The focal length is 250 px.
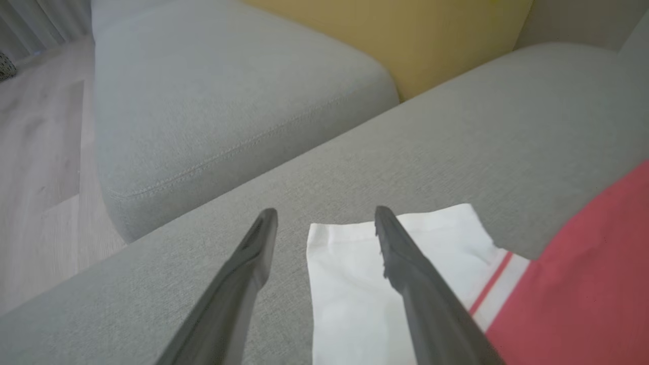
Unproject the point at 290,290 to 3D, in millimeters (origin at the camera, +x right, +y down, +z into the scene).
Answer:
(-25, 71, 181)

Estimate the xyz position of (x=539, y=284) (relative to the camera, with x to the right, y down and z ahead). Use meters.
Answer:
(0.143, 0.061, 0.158)

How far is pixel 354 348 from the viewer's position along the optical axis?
151 mm

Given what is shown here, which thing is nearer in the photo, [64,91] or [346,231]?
[346,231]

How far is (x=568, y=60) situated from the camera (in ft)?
1.225

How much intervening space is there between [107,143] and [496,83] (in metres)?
0.606

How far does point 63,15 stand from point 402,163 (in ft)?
11.480

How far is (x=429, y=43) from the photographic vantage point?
448 millimetres

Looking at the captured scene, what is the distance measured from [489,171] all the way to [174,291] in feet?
0.963

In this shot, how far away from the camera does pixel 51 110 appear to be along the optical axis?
1273mm

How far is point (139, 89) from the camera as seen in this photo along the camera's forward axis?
463mm

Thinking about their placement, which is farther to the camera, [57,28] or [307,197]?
[57,28]

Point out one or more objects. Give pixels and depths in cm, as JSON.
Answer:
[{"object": "white sleeve", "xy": [355, 284], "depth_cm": 17.6}]

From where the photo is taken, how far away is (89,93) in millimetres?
1350

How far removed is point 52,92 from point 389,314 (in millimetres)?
2287

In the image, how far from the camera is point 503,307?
0.152 metres

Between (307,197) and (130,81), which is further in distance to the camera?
(130,81)

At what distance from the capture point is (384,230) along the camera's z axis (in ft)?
0.299
